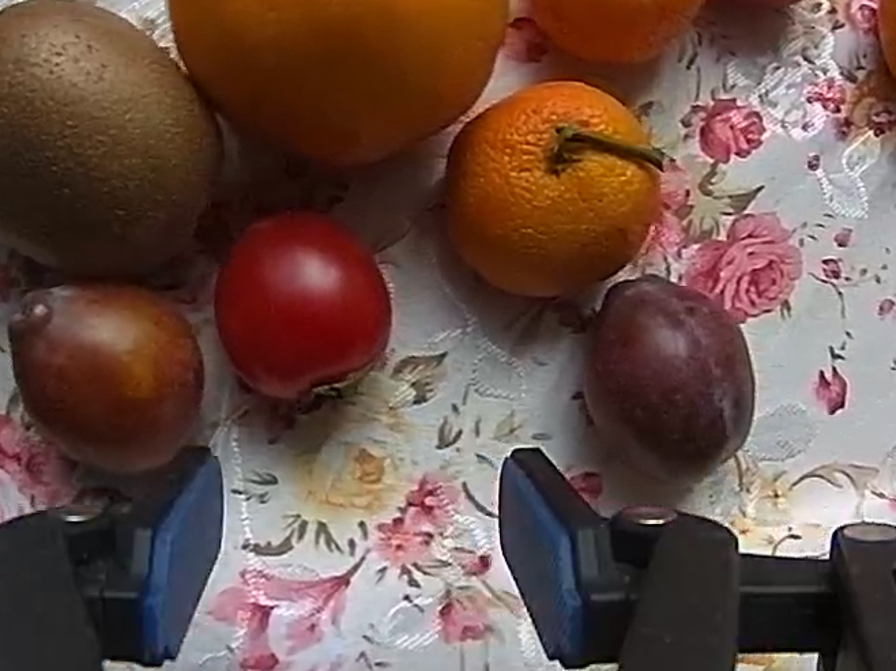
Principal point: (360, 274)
- What are the camera-frame x, y, z coordinates of the kiwi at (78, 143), in inches? The axes are x right, y up, z backward.
= (-2.0, 0.6, -6.9)
